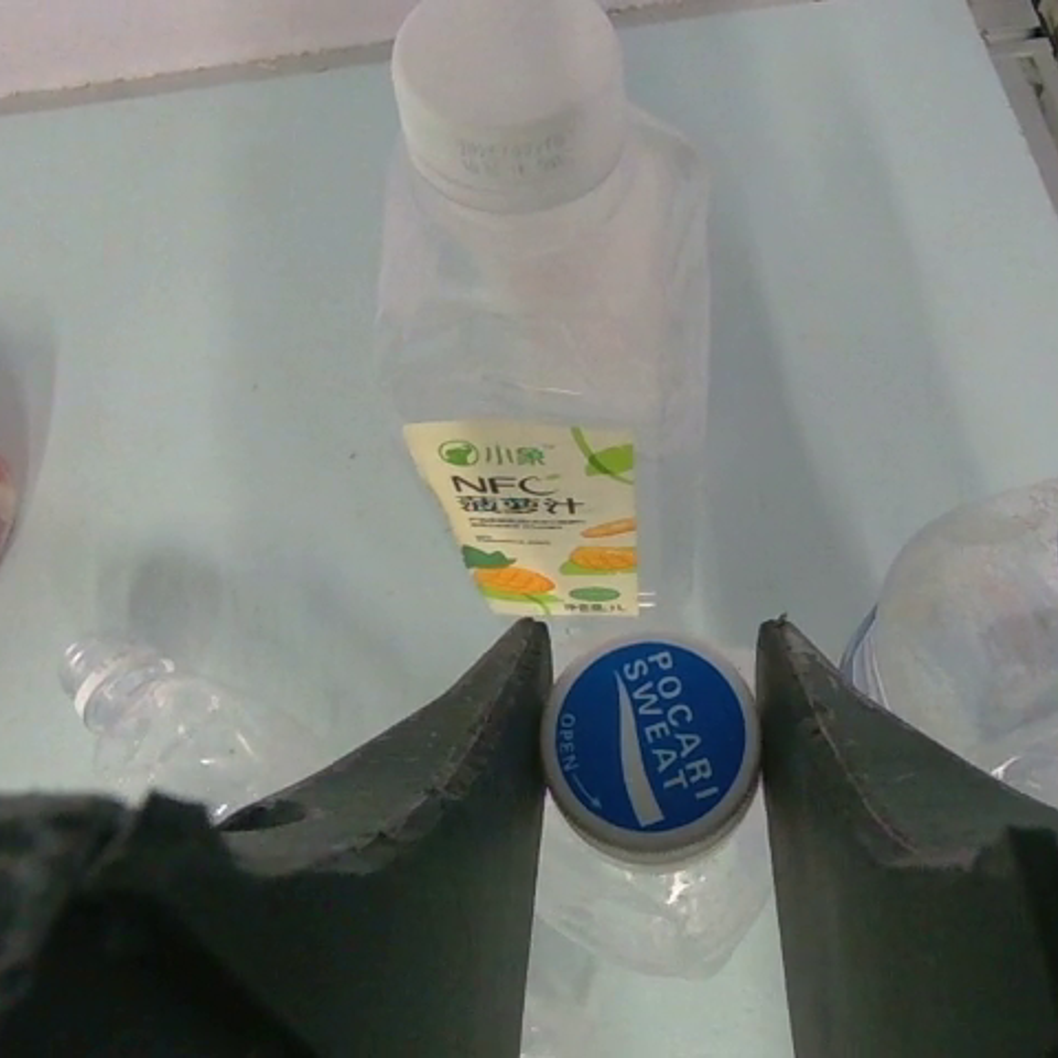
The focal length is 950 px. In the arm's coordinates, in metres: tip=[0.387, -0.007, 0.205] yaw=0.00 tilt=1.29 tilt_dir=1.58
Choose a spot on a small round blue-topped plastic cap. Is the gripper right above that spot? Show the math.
Small round blue-topped plastic cap: at (646, 728)
Spot straight below the gripper: (676, 806)
Error right in the picture: about 0.001 m
Error up in the picture: about -0.019 m, after correcting for the viewing angle (in raw pixels, the point is above the landing spot)
Picture right, in the arm's axes = (cos(yaw), sin(yaw)) = (cos(0.00), sin(0.00)) = (1.000, 0.000)
Picture up, in the arm's axes = (-sin(yaw), cos(yaw)) = (0.000, 1.000)
Move = error right * picture right + error up * picture up = 0.001 * (1.000, 0.000) + (-0.019) * (0.000, 1.000) = (0.001, -0.019) m
Goal = tip + move = (0.387, -0.007) + (0.001, -0.019) = (0.388, -0.026) m
Length of the move = sqrt(0.001^2 + (-0.019)^2) = 0.019 m
Lined up (within 0.02 m)? 0.019 < 0.02, so yes
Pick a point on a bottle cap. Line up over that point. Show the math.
Bottle cap: at (503, 65)
Spot straight below the gripper: (676, 806)
Error right in the picture: about -0.023 m
Error up in the picture: about 0.089 m
Picture right, in the arm's axes = (cos(yaw), sin(yaw)) = (cos(0.00), sin(0.00)) = (1.000, 0.000)
Picture up, in the arm's axes = (-sin(yaw), cos(yaw)) = (0.000, 1.000)
Move = error right * picture right + error up * picture up = -0.023 * (1.000, 0.000) + 0.089 * (0.000, 1.000) = (-0.023, 0.089) m
Goal = tip + move = (0.387, -0.007) + (-0.023, 0.089) = (0.364, 0.082) m
Length of the move = sqrt((-0.023)^2 + 0.089^2) = 0.092 m
Lined up already (within 0.02 m)? 0.092 >= 0.02, so no
